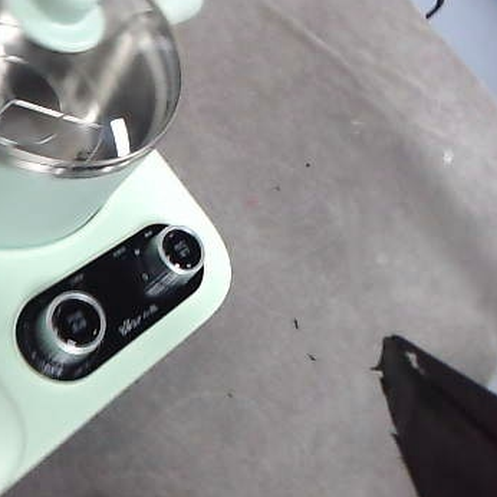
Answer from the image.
- Where should a robot be, left or right of the lid, to push it away from the side edge of the picture it's nearest?
- Left.
- Suppose the image is cut down the middle and the two halves trade places. Would the knob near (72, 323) then sit in the left-hand half?
- No.
